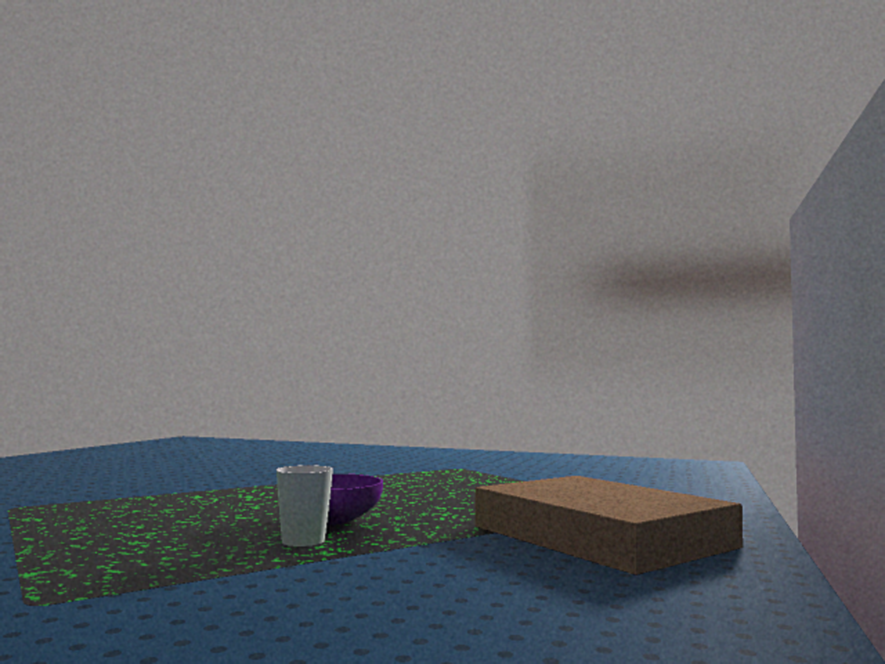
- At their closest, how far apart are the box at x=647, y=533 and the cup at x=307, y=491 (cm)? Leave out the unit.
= 14.1
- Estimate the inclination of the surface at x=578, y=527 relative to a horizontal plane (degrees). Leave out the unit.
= 90
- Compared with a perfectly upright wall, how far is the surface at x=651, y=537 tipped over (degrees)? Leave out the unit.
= 0
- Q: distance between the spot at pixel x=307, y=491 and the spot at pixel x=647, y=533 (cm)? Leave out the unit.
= 27.5
